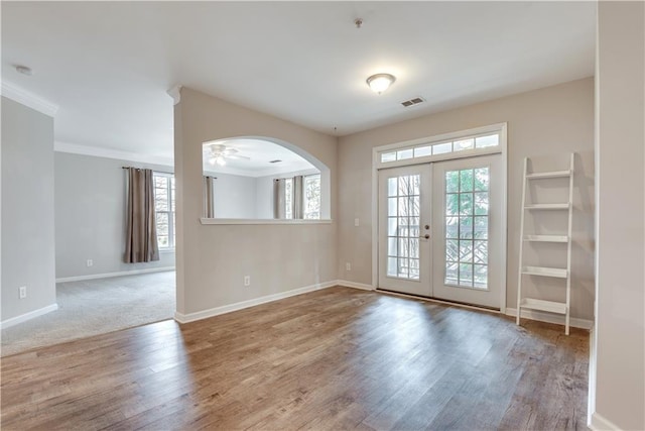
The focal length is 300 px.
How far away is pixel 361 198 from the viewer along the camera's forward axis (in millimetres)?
5164

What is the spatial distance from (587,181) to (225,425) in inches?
158

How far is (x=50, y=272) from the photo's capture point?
13.2ft

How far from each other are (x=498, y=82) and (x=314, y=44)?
2153 mm

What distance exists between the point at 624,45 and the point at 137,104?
4.69 meters

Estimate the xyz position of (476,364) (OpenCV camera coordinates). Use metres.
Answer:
(1.23, 1.19, 2.39)

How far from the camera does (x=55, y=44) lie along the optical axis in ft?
8.43

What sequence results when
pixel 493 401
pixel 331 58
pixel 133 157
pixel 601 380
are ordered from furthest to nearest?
pixel 133 157 → pixel 331 58 → pixel 493 401 → pixel 601 380

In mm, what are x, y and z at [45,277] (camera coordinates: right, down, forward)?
(-3612, 803, 3916)

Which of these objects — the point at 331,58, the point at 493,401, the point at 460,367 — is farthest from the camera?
the point at 331,58

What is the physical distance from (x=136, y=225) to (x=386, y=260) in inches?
214

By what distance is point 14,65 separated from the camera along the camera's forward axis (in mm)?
2895

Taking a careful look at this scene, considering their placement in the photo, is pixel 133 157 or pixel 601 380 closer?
pixel 601 380

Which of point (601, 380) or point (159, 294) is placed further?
point (159, 294)

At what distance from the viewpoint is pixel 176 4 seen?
210 centimetres

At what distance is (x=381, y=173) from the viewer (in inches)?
195

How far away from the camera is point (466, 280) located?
13.4ft

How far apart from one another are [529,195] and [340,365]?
293 centimetres

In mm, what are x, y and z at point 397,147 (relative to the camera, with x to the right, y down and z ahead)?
(1182, -1063, 4723)

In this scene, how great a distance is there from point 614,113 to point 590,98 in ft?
7.29

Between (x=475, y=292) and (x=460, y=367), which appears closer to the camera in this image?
(x=460, y=367)

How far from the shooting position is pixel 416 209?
14.9 feet

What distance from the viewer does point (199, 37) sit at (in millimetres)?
2496
